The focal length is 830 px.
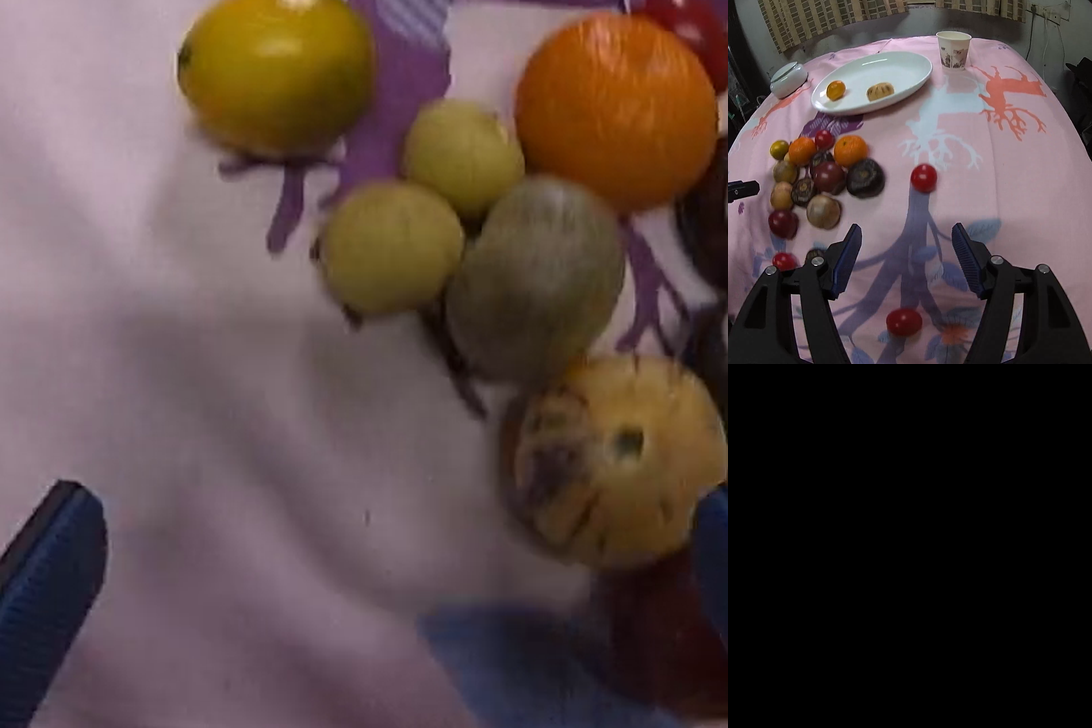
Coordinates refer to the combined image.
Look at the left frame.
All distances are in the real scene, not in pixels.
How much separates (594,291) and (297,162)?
0.07 metres

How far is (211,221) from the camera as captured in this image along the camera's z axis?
0.18m

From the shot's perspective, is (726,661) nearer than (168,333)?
Yes

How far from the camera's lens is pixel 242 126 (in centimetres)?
16.4

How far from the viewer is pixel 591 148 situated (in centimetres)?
16.3

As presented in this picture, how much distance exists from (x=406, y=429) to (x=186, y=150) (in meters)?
0.08

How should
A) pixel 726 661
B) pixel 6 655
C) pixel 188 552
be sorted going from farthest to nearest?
1. pixel 188 552
2. pixel 726 661
3. pixel 6 655

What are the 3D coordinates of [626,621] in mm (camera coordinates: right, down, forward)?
(52, 53, 155)

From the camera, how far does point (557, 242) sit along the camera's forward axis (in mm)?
153

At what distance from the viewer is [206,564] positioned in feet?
0.53

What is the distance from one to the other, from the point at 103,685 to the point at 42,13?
15.6 cm

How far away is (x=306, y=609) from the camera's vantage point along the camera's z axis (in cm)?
16.2

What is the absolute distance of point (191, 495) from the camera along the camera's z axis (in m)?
0.16

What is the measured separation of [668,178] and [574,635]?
0.328 ft

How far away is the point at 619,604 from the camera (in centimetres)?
16.2

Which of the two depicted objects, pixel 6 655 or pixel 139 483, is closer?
pixel 6 655

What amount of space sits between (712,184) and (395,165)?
0.07 meters

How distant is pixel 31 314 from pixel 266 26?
77 millimetres

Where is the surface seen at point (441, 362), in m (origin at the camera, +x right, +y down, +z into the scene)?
(0.017, 0.000, 0.179)

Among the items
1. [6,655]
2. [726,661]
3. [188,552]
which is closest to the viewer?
[6,655]

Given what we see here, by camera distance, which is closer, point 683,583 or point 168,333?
point 683,583

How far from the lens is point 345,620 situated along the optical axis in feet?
0.53

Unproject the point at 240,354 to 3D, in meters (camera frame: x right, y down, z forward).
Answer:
(-0.026, -0.002, 0.172)
